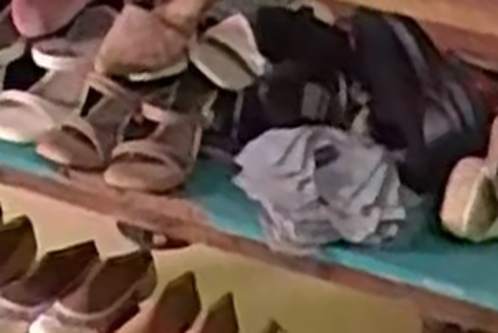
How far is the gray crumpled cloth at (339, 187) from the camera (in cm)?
132.5
